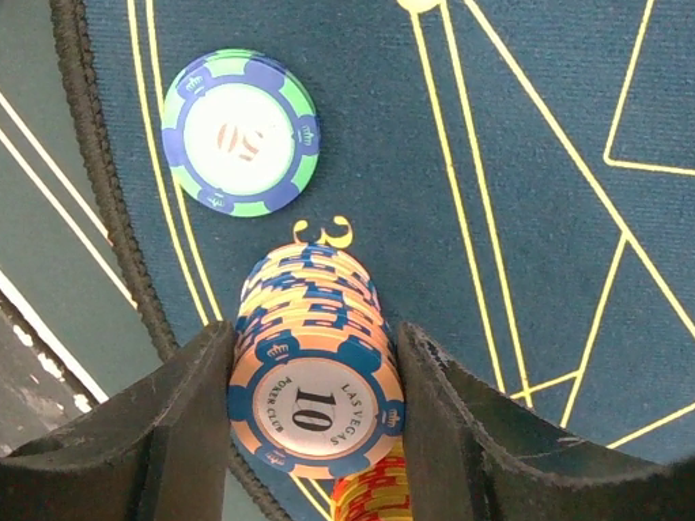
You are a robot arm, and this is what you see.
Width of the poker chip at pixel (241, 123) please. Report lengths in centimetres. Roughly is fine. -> Something like 4 centimetres.
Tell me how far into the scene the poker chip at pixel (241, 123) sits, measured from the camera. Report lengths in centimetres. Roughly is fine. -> The camera is 14 centimetres from the poker chip at pixel (241, 123).
